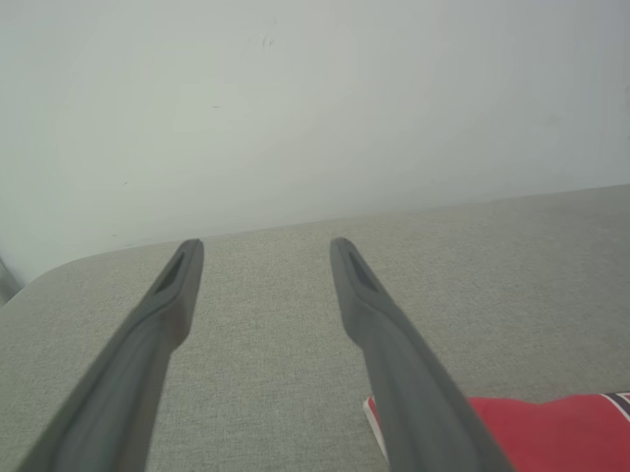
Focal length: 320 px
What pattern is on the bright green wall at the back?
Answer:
The wall is plain and whitish, not green.
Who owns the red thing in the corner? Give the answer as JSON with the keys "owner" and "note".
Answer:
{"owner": null, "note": "The photo can't show who owns it."}
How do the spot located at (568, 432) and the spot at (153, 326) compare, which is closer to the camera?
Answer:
The spot at (153, 326).
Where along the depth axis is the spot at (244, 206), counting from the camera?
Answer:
65.2 centimeters.
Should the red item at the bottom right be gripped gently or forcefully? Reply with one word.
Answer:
Gently
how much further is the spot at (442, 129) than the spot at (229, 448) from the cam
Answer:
43.2 centimeters.
